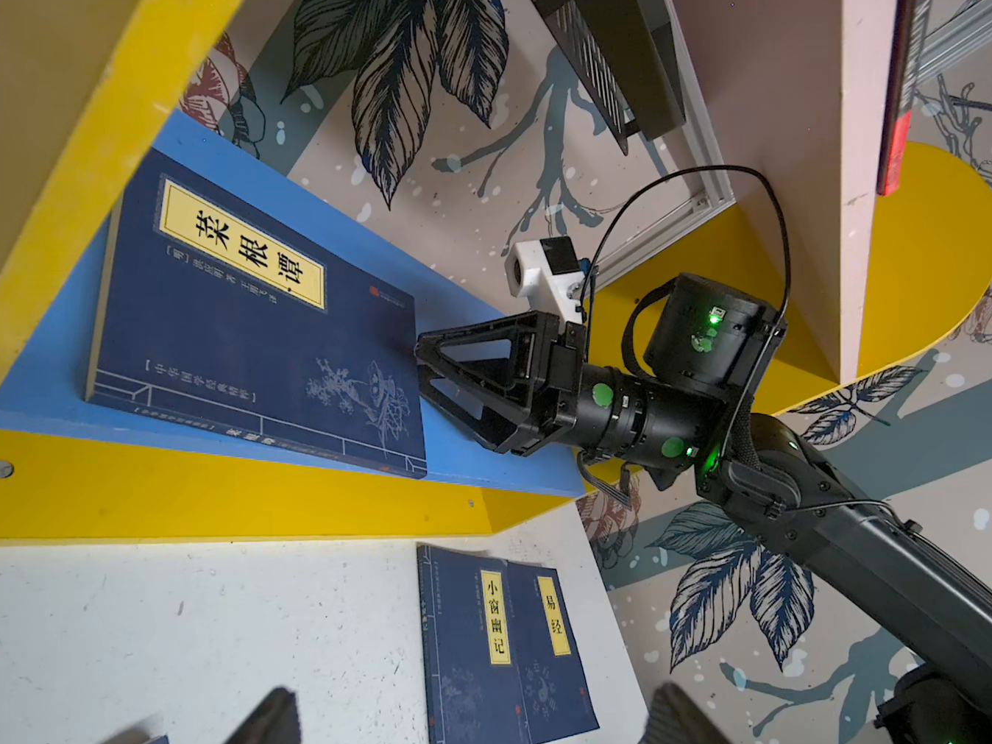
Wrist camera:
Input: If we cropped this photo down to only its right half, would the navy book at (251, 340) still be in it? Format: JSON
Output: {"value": "no"}
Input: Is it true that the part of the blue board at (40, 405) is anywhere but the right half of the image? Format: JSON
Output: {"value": "yes"}
